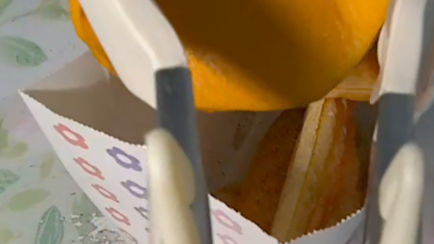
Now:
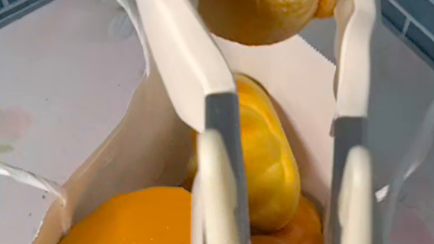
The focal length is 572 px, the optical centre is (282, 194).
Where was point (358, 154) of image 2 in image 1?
moved
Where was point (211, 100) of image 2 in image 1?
moved
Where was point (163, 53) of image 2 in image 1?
moved
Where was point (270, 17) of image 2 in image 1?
moved
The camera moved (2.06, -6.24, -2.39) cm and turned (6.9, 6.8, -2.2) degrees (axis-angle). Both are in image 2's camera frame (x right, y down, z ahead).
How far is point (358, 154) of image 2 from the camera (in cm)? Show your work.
In image 1: it moved, so can't triangulate
Depth ≈ 10.8 cm
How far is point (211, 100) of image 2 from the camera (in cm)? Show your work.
In image 1: it moved, so can't triangulate
Depth ≈ 11.1 cm
